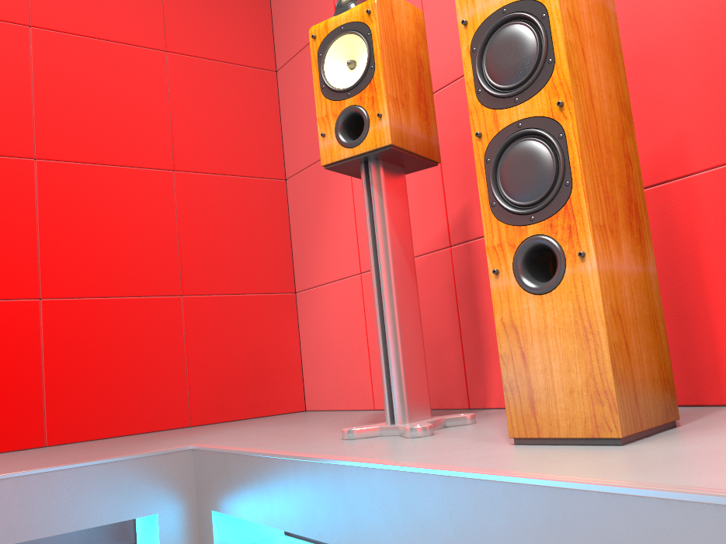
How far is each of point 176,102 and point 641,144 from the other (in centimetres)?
188

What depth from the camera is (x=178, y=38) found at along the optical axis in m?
2.84

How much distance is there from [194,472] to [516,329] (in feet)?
3.31

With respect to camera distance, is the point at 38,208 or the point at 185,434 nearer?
the point at 185,434

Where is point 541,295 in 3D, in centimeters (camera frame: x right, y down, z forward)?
(30, 4, 114)

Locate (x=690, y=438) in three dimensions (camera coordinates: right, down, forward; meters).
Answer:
(0.50, 0.25, 1.05)

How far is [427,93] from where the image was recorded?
1723 millimetres

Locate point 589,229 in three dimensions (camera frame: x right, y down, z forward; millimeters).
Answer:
(358, -67, 1082)

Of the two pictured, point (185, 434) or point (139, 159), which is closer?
point (185, 434)

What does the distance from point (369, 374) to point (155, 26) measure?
64.6 inches

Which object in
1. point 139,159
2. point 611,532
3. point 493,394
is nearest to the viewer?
point 611,532

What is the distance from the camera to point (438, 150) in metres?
1.72

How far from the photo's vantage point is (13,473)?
5.07 ft

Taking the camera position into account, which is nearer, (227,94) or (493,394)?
(493,394)

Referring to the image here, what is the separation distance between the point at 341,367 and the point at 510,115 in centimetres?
163

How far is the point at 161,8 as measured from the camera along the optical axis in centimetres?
282

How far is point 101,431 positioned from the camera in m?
2.42

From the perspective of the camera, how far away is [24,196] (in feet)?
7.90

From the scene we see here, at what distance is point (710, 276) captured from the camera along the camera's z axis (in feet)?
4.80

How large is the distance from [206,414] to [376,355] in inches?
28.2

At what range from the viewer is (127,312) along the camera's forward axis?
8.34 ft

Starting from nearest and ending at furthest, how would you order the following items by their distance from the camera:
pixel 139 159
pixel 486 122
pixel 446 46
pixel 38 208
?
pixel 486 122, pixel 446 46, pixel 38 208, pixel 139 159

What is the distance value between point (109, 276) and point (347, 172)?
4.06 feet
